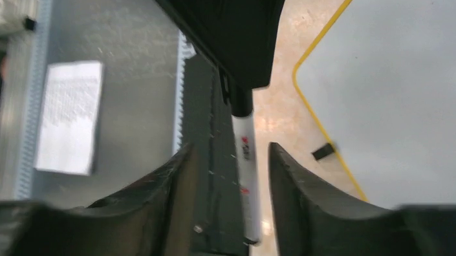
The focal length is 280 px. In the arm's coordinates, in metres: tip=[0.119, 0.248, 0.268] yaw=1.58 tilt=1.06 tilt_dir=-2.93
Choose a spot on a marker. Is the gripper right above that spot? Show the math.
Marker: pixel (246, 167)
Spot straight below the gripper: (299, 152)
Gap right in the picture ≈ 0.009 m, after correcting for the viewing angle (in raw pixels, the point is left of the landing spot)
Gap up in the picture ≈ -0.009 m
Picture right, in the arm's axes = (cos(yaw), sin(yaw)) = (cos(1.58), sin(1.58)) = (-0.009, 1.000)
Picture up, in the arm's axes = (-sin(yaw), cos(yaw)) = (-1.000, -0.009)
Move = gap right × picture right + gap up × picture up = 0.009 × (-0.009, 1.000) + (-0.009) × (-1.000, -0.009) = (0.009, 0.009) m
New position = tip + move = (0.119, 0.248) + (0.009, 0.009) = (0.128, 0.257) m
Distance to move = √(0.009² + 0.009²) = 0.013 m
Lined up (within 0.02 m)? 0.013 < 0.02, so yes
